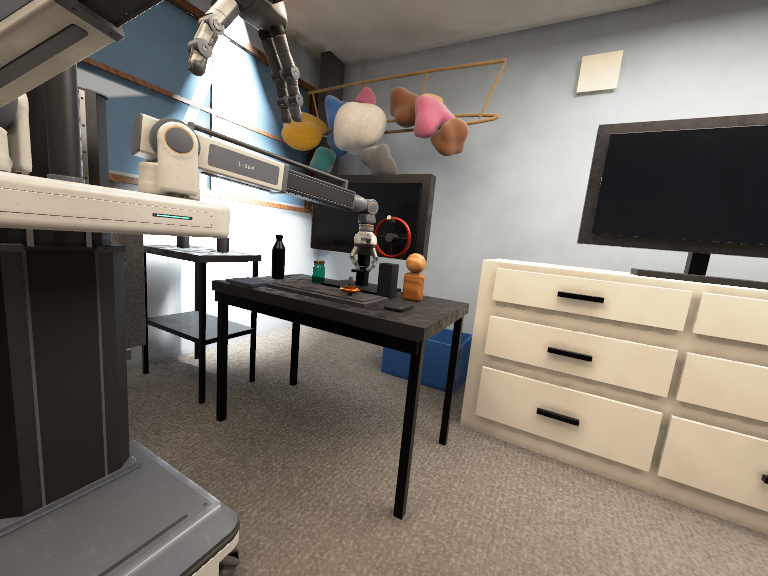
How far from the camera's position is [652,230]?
1.47 metres

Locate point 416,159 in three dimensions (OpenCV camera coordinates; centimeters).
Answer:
(30.3, -119.7, 297.4)

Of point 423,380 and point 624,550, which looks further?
point 423,380

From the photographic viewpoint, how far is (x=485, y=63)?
7.335 feet

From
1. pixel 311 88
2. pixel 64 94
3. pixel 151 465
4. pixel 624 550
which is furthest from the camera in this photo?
pixel 311 88

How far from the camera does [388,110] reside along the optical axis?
10.045ft

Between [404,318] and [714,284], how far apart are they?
1.34 metres

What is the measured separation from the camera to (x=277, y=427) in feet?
5.42

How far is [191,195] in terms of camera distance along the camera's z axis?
0.78 m

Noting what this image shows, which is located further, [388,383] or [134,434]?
[388,383]

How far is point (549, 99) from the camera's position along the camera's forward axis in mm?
2429

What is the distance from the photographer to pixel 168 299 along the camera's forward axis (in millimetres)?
2288

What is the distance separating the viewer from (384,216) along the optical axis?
155.2 cm

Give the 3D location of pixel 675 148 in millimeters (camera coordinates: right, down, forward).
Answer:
(1286, -616, 1409)

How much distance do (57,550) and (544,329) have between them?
1.76 meters

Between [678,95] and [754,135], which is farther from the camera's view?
[678,95]

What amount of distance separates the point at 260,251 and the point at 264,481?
6.846ft

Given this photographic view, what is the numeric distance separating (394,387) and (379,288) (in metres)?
1.01

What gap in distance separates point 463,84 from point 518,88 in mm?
459

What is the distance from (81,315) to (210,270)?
184.9cm

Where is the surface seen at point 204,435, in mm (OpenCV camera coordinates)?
(-865, 711, 1539)

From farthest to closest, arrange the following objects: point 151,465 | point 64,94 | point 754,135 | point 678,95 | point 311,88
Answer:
point 311,88, point 678,95, point 754,135, point 151,465, point 64,94

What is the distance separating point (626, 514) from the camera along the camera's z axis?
1.30 m
